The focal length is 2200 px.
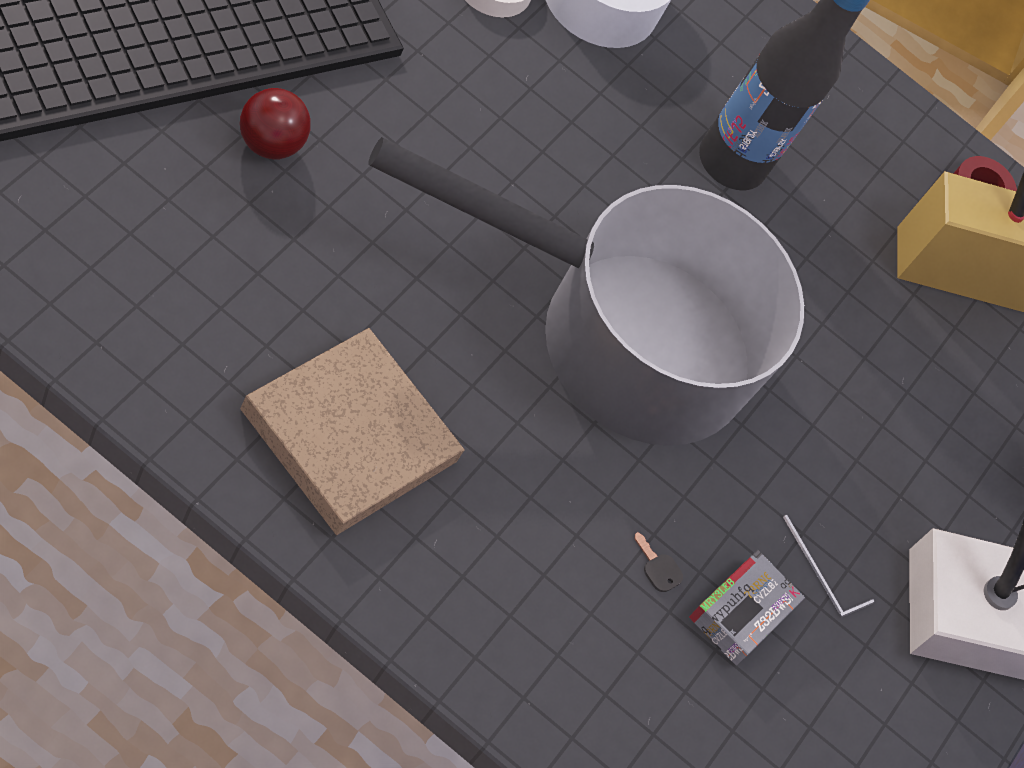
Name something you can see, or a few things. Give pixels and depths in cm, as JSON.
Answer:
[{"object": "hex key", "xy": [821, 577], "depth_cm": 160.8}]

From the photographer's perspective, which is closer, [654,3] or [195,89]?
[195,89]

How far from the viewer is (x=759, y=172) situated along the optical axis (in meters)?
1.749

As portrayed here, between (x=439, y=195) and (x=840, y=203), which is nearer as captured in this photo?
(x=439, y=195)

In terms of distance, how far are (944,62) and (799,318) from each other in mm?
1497

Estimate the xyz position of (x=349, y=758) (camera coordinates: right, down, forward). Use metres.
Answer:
(-0.165, 0.381, 2.240)

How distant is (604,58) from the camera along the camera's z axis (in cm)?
179.0

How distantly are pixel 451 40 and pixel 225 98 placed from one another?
202 mm

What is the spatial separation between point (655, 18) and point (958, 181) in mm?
278

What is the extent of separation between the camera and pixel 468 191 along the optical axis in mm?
1539

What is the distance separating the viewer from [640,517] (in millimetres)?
1588

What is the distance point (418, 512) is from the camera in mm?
1533

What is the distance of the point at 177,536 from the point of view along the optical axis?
2299 millimetres

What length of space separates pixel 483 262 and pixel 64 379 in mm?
335

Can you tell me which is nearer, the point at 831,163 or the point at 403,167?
the point at 403,167

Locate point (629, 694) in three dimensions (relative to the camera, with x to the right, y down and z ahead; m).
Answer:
(0.081, 0.214, 1.516)

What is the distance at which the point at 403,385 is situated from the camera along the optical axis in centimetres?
155.4

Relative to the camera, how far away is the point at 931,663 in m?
1.606
